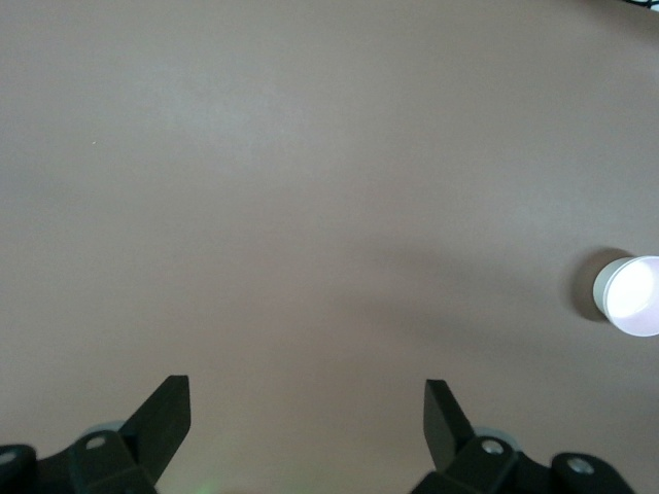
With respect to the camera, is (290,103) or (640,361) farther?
(640,361)

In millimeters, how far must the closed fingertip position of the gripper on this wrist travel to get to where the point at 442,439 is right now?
60

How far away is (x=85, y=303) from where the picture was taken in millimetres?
637

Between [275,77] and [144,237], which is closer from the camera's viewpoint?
[275,77]

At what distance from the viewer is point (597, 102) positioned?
57.2 cm

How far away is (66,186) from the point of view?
1.992 ft

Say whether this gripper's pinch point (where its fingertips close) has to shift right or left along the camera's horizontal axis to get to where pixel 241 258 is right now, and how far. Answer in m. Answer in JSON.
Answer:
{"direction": "left", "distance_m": 0.131}

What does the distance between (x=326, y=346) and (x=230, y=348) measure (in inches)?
6.16

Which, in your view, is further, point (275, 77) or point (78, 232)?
point (78, 232)

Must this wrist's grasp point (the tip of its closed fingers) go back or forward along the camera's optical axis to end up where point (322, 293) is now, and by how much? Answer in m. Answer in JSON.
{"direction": "forward", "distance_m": 0.462}

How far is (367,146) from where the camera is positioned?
58.9 cm

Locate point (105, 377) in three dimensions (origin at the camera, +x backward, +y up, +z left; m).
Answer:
(-0.657, -0.209, 0.377)

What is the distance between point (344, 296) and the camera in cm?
62.6

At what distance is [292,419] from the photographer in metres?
0.661

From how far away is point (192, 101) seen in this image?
58.4cm

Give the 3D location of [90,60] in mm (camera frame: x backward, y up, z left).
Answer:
(-577, 279, 354)

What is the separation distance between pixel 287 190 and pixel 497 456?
53.0 cm

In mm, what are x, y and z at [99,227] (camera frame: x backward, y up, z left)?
(-617, 37, 363)

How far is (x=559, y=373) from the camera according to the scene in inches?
25.12

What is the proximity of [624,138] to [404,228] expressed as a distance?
346 millimetres

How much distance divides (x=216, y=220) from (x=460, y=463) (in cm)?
55.8

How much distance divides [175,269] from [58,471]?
0.552 meters

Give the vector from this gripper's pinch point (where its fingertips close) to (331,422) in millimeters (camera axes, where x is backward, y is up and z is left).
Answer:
(-496, -222, -8)

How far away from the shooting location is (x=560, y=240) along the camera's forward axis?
1.985ft

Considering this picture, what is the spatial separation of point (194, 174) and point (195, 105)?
0.100m
